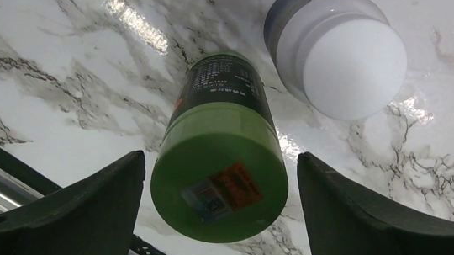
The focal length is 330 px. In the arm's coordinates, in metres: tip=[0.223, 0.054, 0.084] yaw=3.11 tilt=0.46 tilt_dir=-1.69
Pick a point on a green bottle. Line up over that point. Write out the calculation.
Green bottle: at (219, 184)
Spot straight below the gripper: (220, 158)
Gap right in the image: about 0.000 m
Gap up in the image: about 0.009 m (measured parallel to the ground, though from here the point appears below the landing spot)
Image right, in the arm's axes = (cos(yaw), sin(yaw)) = (cos(3.11), sin(3.11)) = (-1.000, 0.032)
Image up, in the arm's axes = (-sin(yaw), cos(yaw)) = (-0.032, -1.000)
Move = gap right * image right + gap up * image up = 0.000 * (-1.000, 0.032) + 0.009 * (-0.032, -1.000) = (0.000, -0.009) m
Goal = tip + move = (0.223, 0.054) + (0.000, -0.009) = (0.223, 0.045) m
Length of the move = sqrt(0.000^2 + (-0.009)^2) = 0.009 m
Already lined up (within 0.02 m)? 0.009 < 0.02, so yes
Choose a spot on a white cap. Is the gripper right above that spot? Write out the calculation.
White cap: at (356, 62)
Spot straight below the gripper: (220, 158)
Gap right in the image: about 0.050 m
Gap up in the image: about 0.048 m
Image right, in the arm's axes = (cos(yaw), sin(yaw)) = (cos(3.11), sin(3.11)) = (-1.000, 0.032)
Image up, in the arm's axes = (-sin(yaw), cos(yaw)) = (-0.032, -1.000)
Move = gap right * image right + gap up * image up = 0.050 * (-1.000, 0.032) + 0.048 * (-0.032, -1.000) = (-0.052, -0.046) m
Goal = tip + move = (0.223, 0.054) + (-0.052, -0.046) = (0.171, 0.008) m
Length of the move = sqrt((-0.052)^2 + (-0.046)^2) = 0.069 m
Lined up (within 0.02 m)? 0.069 >= 0.02, so no
